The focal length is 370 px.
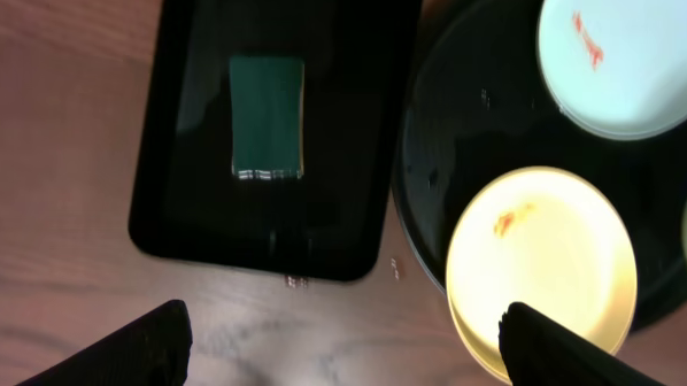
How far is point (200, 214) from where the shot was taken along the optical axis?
314 millimetres

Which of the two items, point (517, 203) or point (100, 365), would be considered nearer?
point (100, 365)

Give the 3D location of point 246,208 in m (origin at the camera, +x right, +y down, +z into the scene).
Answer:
(-0.083, 0.013, 0.318)

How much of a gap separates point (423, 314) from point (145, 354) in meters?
0.305

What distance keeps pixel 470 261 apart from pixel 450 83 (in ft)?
0.528

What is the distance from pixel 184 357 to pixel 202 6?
0.968 ft

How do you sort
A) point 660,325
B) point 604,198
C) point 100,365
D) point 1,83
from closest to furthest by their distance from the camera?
point 100,365 < point 1,83 < point 604,198 < point 660,325

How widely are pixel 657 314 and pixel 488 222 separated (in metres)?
0.207

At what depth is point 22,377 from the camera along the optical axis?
307 mm

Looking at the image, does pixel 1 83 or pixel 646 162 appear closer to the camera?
pixel 1 83

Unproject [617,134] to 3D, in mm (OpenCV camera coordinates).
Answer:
(254, -54, 339)

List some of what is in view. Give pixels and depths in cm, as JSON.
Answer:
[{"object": "green sponge", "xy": [267, 133], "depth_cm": 28.8}]

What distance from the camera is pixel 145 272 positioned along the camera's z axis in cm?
31.3

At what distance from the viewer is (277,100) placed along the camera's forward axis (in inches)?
11.28

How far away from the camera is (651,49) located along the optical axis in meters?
0.336

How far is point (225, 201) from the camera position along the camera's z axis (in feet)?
1.037

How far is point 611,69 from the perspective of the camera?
0.338m

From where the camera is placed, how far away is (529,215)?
0.341 m
